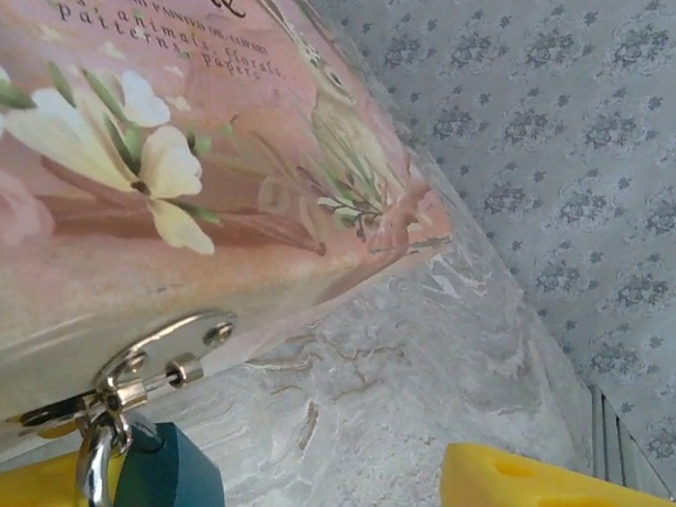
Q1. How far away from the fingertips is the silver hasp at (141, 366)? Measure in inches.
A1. 1.5 in.

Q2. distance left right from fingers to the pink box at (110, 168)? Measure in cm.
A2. That's 2.2 cm to the left.

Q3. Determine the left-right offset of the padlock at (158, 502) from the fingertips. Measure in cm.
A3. I'd say 2.1 cm to the left.

